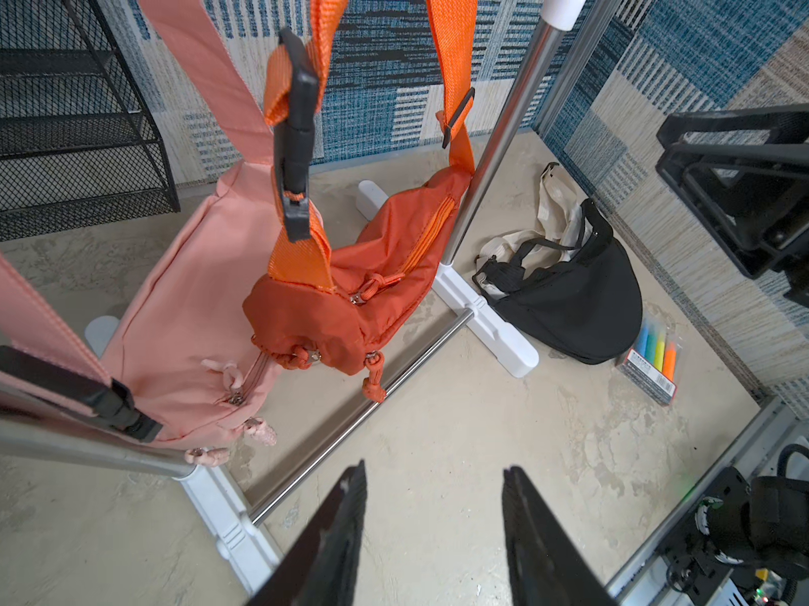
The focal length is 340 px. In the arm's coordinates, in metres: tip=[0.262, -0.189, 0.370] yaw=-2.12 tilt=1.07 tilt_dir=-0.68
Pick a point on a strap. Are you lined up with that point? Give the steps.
Strap: at (181, 21)
Spot straight below the gripper: (365, 521)
Offset right in the picture ≈ -0.132 m
Offset up in the picture ≈ 0.191 m
Picture right, in the arm's axes = (cos(yaw), sin(yaw)) = (cos(-2.12), sin(-2.12)) = (-0.522, -0.853)
Picture up, in the arm's axes = (-sin(yaw), cos(yaw)) = (0.853, -0.522)
Move = offset right × picture right + offset up × picture up = -0.132 × (-0.522, -0.853) + 0.191 × (0.853, -0.522) = (0.232, 0.013) m
Goal = tip + move = (0.262, -0.189) + (0.232, 0.013) = (0.494, -0.176) m
Length of the move = √(0.232² + 0.013²) = 0.232 m
Lined up (within 0.02 m)? 0.232 ≥ 0.02, so no
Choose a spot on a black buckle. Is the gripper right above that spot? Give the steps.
Black buckle: at (461, 108)
Spot straight below the gripper: (365, 521)
Offset right in the picture ≈ 0.029 m
Offset up in the picture ≈ 0.253 m
Picture right, in the arm's axes = (cos(yaw), sin(yaw)) = (cos(-2.12), sin(-2.12)) = (-0.522, -0.853)
Picture up, in the arm's axes = (-sin(yaw), cos(yaw)) = (0.853, -0.522)
Move = offset right × picture right + offset up × picture up = 0.029 × (-0.522, -0.853) + 0.253 × (0.853, -0.522) = (0.201, -0.157) m
Goal = tip + move = (0.262, -0.189) + (0.201, -0.157) = (0.463, -0.346) m
Length of the move = √(0.201² + (-0.157)²) = 0.255 m
Lined up (within 0.02 m)? 0.255 ≥ 0.02, so no
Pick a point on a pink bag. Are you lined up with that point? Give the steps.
Pink bag: at (188, 362)
Spot straight below the gripper: (365, 521)
Offset right in the picture ≈ -0.172 m
Offset up in the picture ≈ 0.107 m
Picture right, in the arm's axes = (cos(yaw), sin(yaw)) = (cos(-2.12), sin(-2.12)) = (-0.522, -0.853)
Picture up, in the arm's axes = (-sin(yaw), cos(yaw)) = (0.853, -0.522)
Move = offset right × picture right + offset up × picture up = -0.172 × (-0.522, -0.853) + 0.107 × (0.853, -0.522) = (0.181, 0.091) m
Goal = tip + move = (0.262, -0.189) + (0.181, 0.091) = (0.443, -0.098) m
Length of the move = √(0.181² + 0.091²) = 0.203 m
Lined up (within 0.02 m)? 0.203 ≥ 0.02, so no
